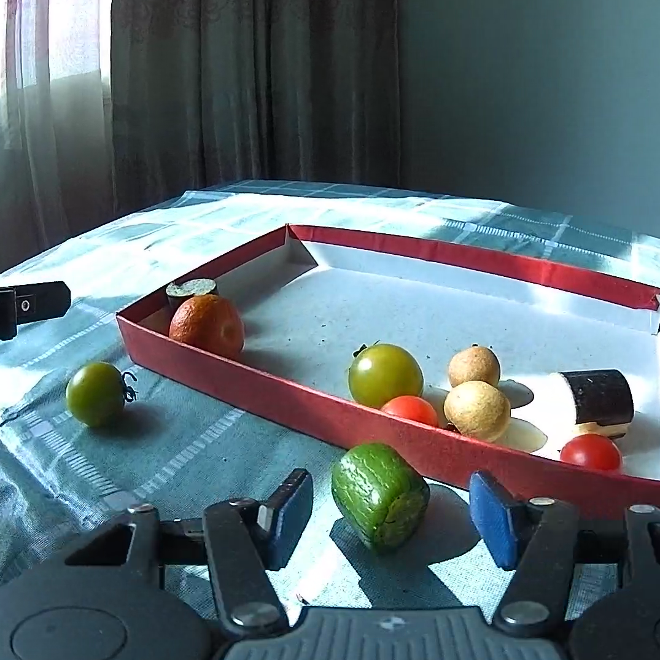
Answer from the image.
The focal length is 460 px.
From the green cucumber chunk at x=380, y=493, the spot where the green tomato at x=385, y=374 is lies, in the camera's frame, 0.0 inches right, 1.5 inches up and 2.3 inches forward.
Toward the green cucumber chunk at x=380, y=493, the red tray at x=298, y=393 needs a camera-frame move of 1.4 inches right, 1.2 inches down and 1.6 inches back.
